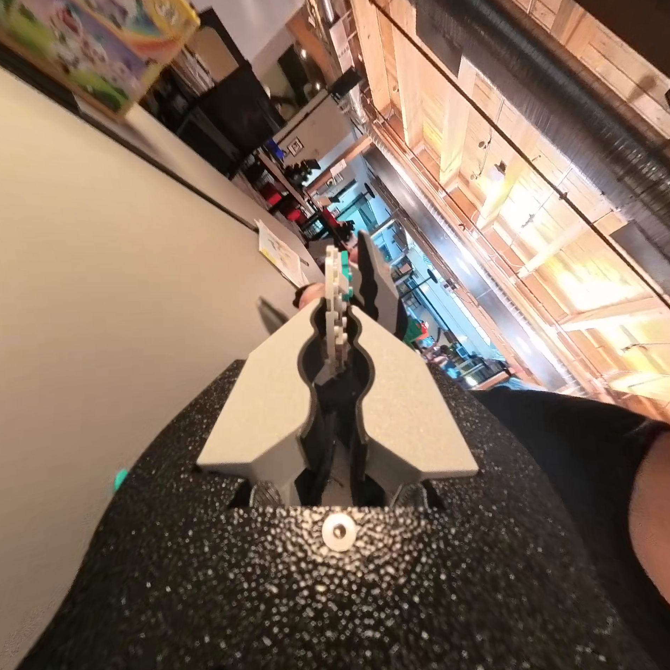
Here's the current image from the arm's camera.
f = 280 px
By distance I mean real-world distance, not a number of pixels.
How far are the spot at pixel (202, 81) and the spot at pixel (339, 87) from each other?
Best guess: 151.5 cm.
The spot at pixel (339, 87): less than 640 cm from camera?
Yes.
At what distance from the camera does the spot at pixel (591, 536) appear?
Estimated at 22.4 cm.
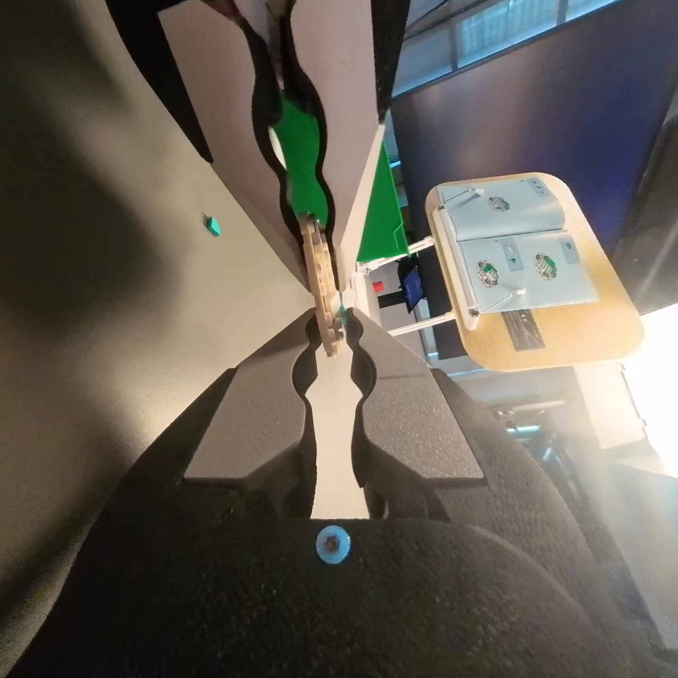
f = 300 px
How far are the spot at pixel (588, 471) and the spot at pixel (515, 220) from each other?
Best guess: 47.8 cm.
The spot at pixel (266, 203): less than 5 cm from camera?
No.
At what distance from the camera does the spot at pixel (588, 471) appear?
Estimated at 56.0 cm.
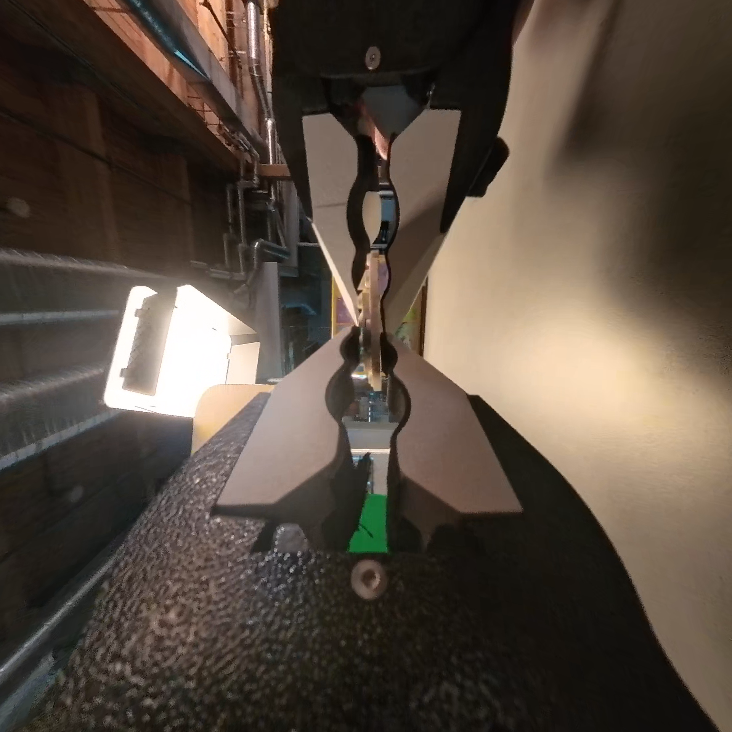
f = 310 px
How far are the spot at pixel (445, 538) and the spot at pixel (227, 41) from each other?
Best guess: 649.4 cm.
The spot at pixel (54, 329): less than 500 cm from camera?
Yes.
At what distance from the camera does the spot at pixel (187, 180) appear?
Estimated at 372.4 cm.
